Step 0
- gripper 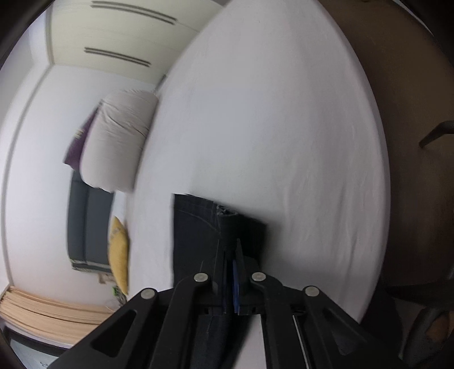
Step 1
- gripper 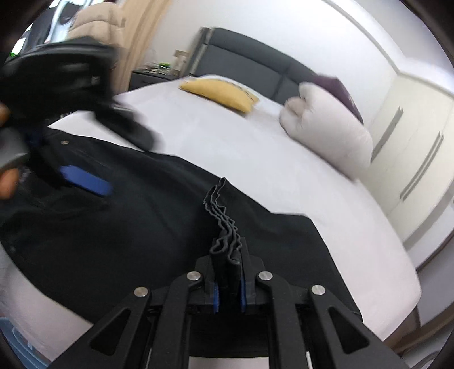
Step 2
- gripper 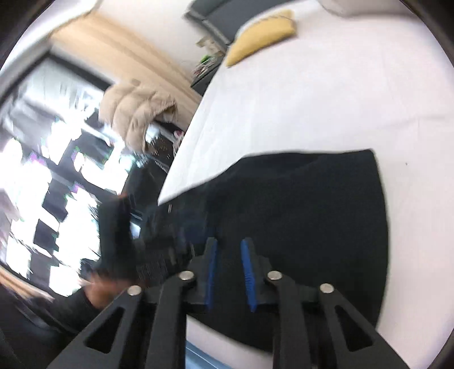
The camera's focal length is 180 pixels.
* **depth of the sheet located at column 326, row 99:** 23.5 centimetres
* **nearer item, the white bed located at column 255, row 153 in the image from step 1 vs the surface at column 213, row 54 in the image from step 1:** The white bed located at column 255, row 153 in the image from step 1
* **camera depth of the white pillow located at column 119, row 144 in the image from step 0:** 74.5 centimetres
